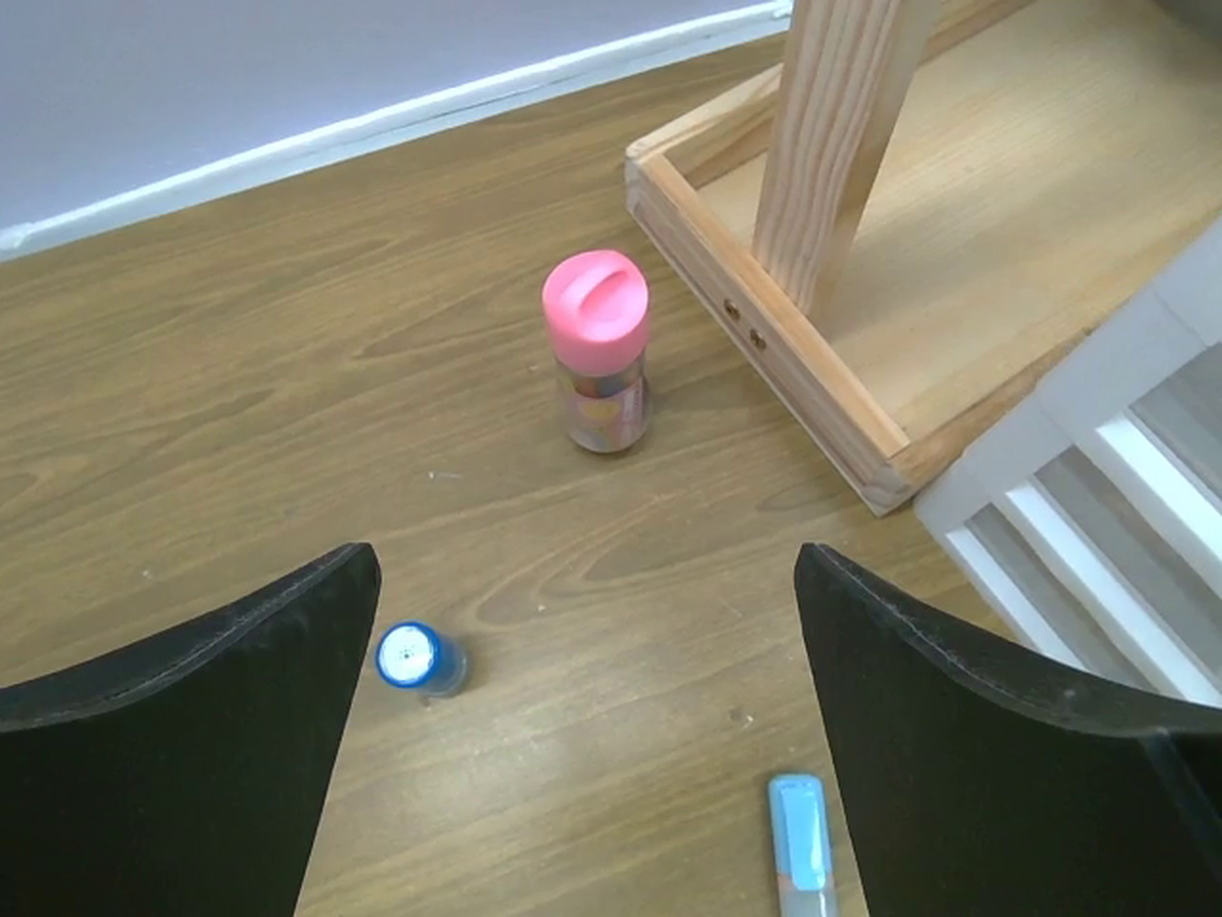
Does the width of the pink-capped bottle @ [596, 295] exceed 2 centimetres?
yes
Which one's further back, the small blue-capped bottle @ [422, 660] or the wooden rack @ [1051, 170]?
The wooden rack is the more distant one.
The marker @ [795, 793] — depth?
The marker @ [795, 793] sits about 0.326 metres away.
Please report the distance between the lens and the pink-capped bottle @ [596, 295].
Maybe 0.289 metres.
